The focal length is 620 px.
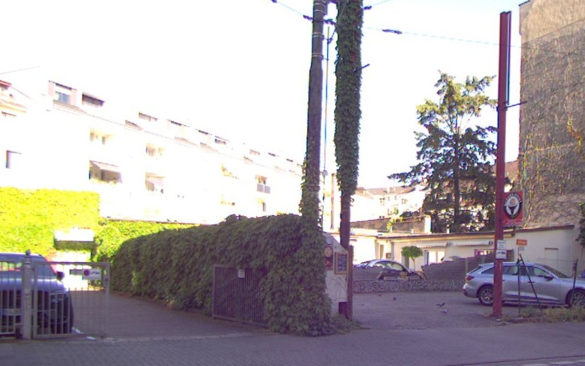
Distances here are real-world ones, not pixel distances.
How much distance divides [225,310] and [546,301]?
357 inches

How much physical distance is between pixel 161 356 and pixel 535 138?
3083 centimetres

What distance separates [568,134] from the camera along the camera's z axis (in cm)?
3326

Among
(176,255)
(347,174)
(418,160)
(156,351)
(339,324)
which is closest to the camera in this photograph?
(156,351)

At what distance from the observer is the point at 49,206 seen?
114 feet

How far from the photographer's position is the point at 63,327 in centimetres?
1205

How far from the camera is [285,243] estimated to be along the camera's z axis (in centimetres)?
1295

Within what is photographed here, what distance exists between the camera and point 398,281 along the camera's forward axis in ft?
89.4

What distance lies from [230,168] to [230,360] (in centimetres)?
6860

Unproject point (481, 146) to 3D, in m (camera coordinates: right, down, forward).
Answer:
(15.88, -2.98, 51.57)

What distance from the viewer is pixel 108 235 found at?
32723 millimetres

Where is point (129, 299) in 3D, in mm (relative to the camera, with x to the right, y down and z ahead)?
(-5602, 3876, 21645)

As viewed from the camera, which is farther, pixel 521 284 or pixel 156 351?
pixel 521 284

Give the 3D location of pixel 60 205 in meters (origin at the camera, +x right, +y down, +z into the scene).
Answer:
(-12.57, 1.26, 35.02)

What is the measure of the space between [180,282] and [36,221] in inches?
725

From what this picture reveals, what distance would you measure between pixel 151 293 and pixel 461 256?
581 inches

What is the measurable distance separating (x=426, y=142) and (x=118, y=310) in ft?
144

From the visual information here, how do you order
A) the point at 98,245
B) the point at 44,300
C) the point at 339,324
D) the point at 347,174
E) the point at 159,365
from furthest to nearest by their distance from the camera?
the point at 98,245, the point at 347,174, the point at 339,324, the point at 44,300, the point at 159,365

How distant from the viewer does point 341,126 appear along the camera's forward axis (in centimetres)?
1471

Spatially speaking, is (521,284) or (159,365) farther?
(521,284)

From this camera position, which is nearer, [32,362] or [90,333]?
[32,362]

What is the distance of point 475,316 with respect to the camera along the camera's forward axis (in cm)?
1579

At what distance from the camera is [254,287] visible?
560 inches
